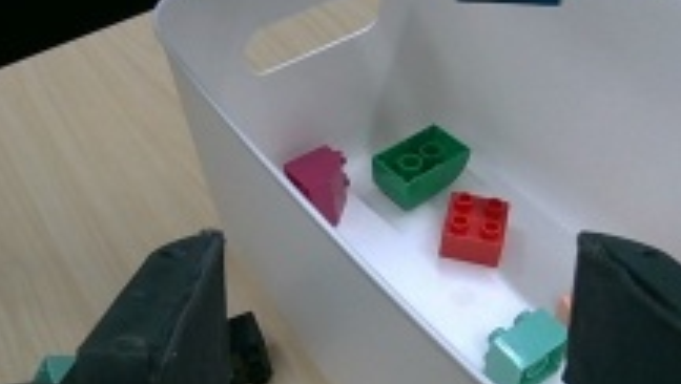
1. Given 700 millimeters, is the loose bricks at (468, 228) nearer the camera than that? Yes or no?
Yes.
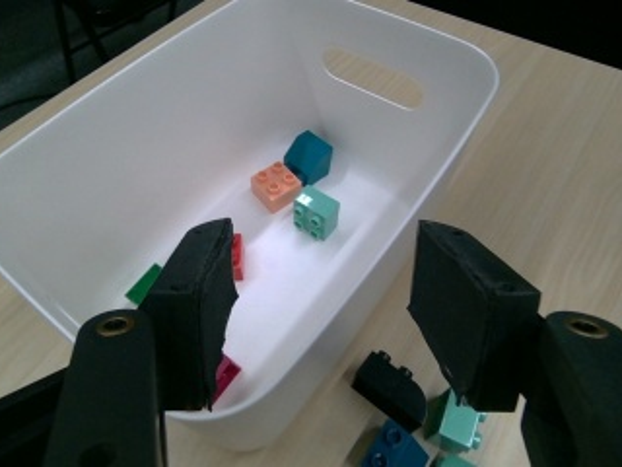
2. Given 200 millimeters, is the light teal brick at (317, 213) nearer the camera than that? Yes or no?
No.
